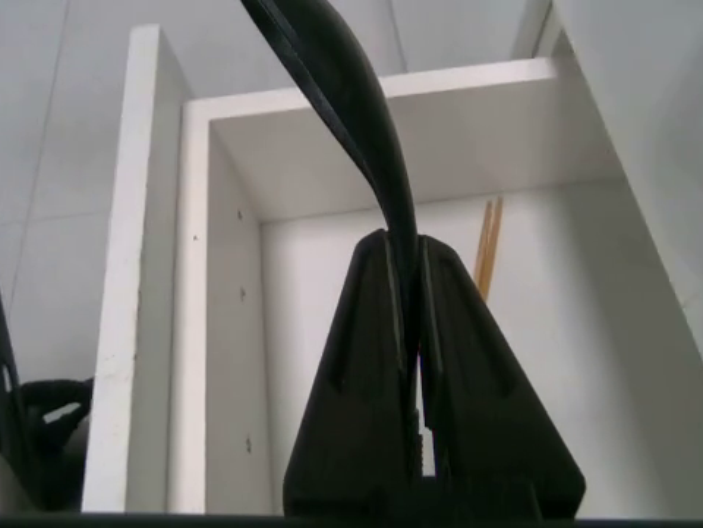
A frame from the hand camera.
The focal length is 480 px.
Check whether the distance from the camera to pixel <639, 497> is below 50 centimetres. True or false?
true
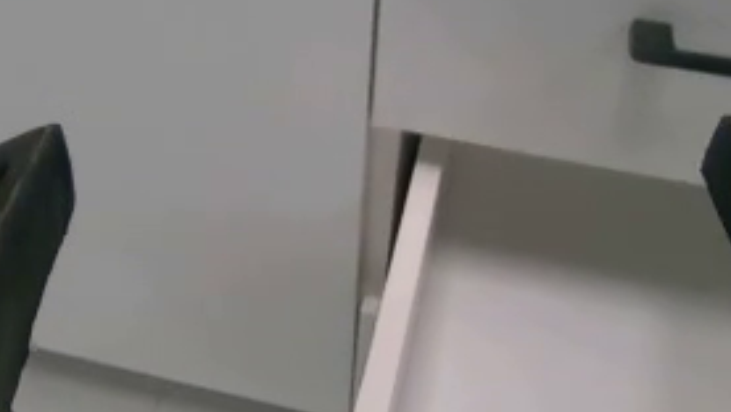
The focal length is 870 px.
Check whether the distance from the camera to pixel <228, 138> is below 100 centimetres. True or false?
true
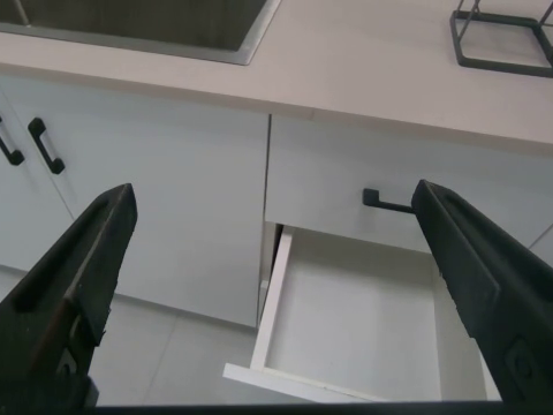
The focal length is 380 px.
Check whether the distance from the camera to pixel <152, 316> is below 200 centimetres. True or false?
true
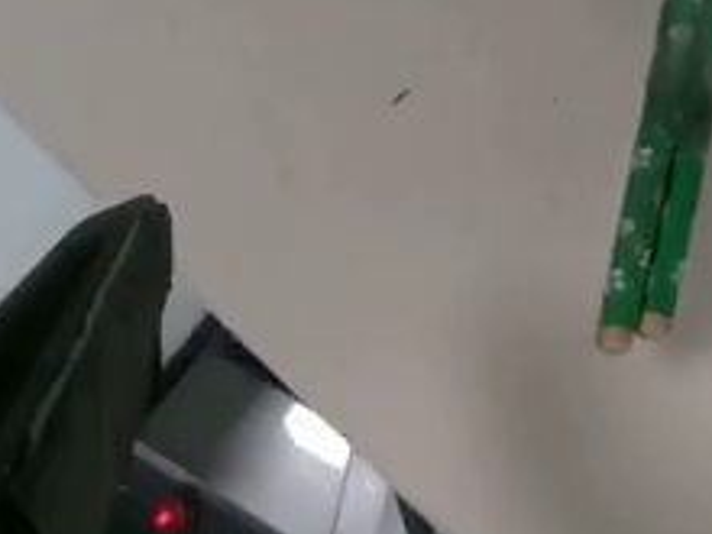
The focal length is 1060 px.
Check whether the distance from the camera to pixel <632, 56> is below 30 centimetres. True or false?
true
